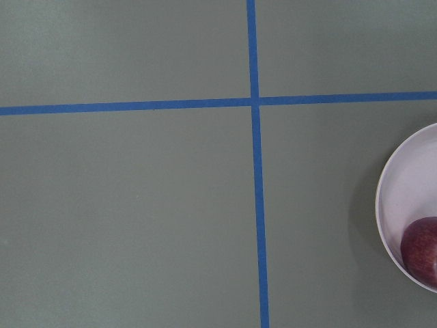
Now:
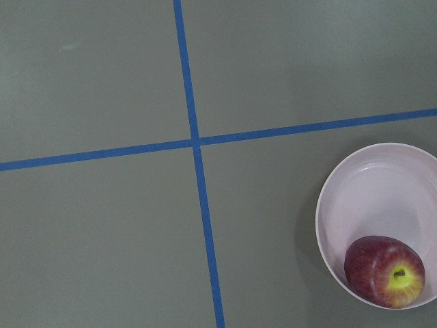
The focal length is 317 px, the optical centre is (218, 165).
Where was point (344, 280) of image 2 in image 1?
[399, 260]
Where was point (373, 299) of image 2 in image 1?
[434, 281]
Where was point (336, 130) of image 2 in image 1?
[407, 102]
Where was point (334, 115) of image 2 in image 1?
[406, 85]
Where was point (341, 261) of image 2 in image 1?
[397, 240]
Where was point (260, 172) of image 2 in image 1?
[320, 139]
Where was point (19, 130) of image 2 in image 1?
[77, 73]
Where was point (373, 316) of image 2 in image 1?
[423, 300]
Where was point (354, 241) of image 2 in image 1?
[415, 221]
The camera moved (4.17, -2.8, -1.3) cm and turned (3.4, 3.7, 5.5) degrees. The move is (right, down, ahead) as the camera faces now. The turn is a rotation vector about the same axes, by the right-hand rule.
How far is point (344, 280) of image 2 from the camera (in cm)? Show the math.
Same point in image 1: (399, 260)
Lens distortion: small
With the camera's turn undone = (399, 260) rotated by (-3.4, -3.7, -5.5) degrees = (385, 260)
Disparity in x = 385 - 344 = 41 px
Pixels from centre = 385 - 218 = 167 px
Depth = (focal length · move right - pixels from centre · move ahead) / disparity = (317 · 4.17 - 167 · (-1.3)) / 41 = (1321.89 - (-217.1)) / 41 = 1538.99 / 41 = 37.5 cm
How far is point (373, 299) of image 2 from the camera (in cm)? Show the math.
Same point in image 1: (434, 281)
Lens distortion: small
With the camera's turn undone = (434, 281) rotated by (-3.4, -3.7, -5.5) degrees = (420, 277)
Disparity in x = 420 - 373 = 47 px
Pixels from centre = 420 - 218 = 202 px
Depth = (focal length · move right - pixels from centre · move ahead) / disparity = (317 · 4.17 - 202 · (-1.3)) / 47 = (1321.89 - (-262.6)) / 47 = 1584.49 / 47 = 33.7 cm
